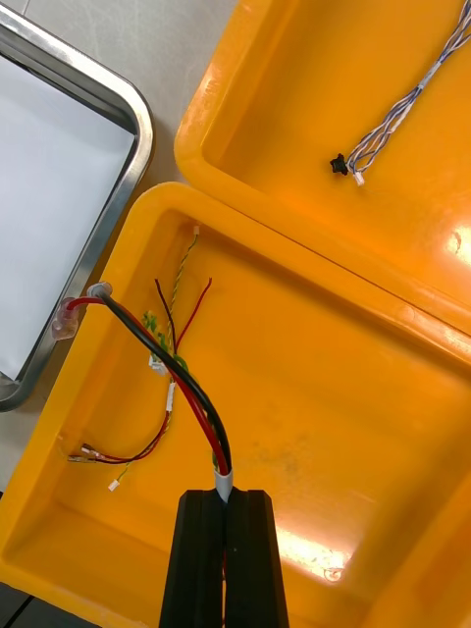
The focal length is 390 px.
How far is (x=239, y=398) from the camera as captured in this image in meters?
0.311

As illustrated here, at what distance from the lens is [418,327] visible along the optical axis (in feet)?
0.755

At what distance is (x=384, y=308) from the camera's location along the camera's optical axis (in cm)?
22.9

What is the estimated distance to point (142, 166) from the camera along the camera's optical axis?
0.829 ft

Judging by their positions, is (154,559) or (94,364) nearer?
(94,364)

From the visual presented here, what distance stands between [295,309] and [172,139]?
15.4 centimetres

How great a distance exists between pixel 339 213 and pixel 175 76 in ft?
0.494

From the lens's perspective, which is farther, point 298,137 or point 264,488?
point 264,488

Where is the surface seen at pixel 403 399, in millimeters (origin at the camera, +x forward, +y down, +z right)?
(307, 69, 141)

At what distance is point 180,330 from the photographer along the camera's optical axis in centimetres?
30.1

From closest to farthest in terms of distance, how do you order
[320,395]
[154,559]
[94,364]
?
[94,364], [320,395], [154,559]

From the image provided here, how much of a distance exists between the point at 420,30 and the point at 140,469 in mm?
386

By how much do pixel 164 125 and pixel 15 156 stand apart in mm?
112

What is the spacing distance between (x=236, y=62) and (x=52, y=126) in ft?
0.486

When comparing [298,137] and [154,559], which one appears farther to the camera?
[154,559]

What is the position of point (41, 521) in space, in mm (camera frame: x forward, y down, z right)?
(313, 170, -151)

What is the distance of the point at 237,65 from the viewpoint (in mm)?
205

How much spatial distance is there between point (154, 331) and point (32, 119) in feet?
0.576

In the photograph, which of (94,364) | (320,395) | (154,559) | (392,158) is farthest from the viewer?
(154,559)

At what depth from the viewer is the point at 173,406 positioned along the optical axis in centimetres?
31.3

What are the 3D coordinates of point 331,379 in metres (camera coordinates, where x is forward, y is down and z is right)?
(0.305, 0.052, 0.082)

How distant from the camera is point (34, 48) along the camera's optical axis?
0.246 m

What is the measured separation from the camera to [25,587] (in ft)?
0.901
